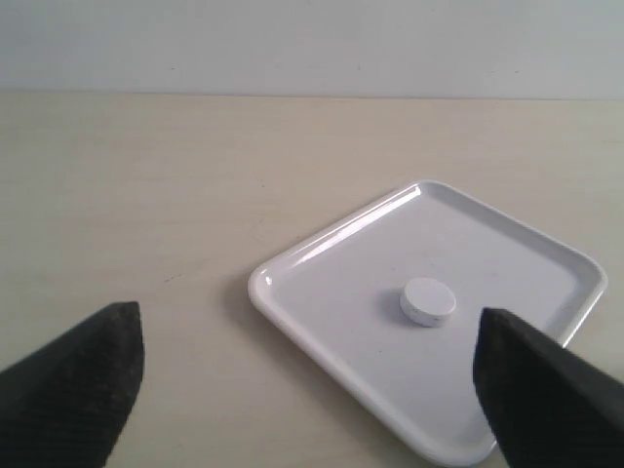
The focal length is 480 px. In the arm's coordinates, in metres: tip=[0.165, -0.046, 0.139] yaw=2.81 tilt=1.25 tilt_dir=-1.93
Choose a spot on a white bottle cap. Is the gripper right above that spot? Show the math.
White bottle cap: at (427, 301)
Spot straight below the gripper: below the picture
Error right in the picture ≈ 0.100 m
Error up in the picture ≈ 0.164 m
Picture right, in the arm's axes = (cos(yaw), sin(yaw)) = (cos(2.81), sin(2.81)) = (-0.946, 0.326)
Picture up, in the arm's axes = (-sin(yaw), cos(yaw)) = (-0.326, -0.946)
Move = error right × picture right + error up × picture up = 0.100 × (-0.946, 0.326) + 0.164 × (-0.326, -0.946) = (-0.148, -0.123) m
Goal = tip + move = (0.165, -0.046) + (-0.148, -0.123) = (0.017, -0.169) m
Length of the move = √((-0.148)² + (-0.123)²) = 0.192 m
Lined up (within 0.02 m)? 0.192 ≥ 0.02, so no
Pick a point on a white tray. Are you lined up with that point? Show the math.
White tray: at (330, 292)
Spot straight below the gripper: below the picture
Error right in the picture ≈ 0.029 m
Error up in the picture ≈ 0.179 m
Picture right, in the arm's axes = (cos(yaw), sin(yaw)) = (cos(2.81), sin(2.81)) = (-0.946, 0.326)
Picture up, in the arm's axes = (-sin(yaw), cos(yaw)) = (-0.326, -0.946)
Move = error right × picture right + error up × picture up = 0.029 × (-0.946, 0.326) + 0.179 × (-0.326, -0.946) = (-0.086, -0.160) m
Goal = tip + move = (0.165, -0.046) + (-0.086, -0.160) = (0.079, -0.206) m
Length of the move = √((-0.086)² + (-0.160)²) = 0.182 m
Lined up (within 0.02 m)? 0.182 ≥ 0.02, so no
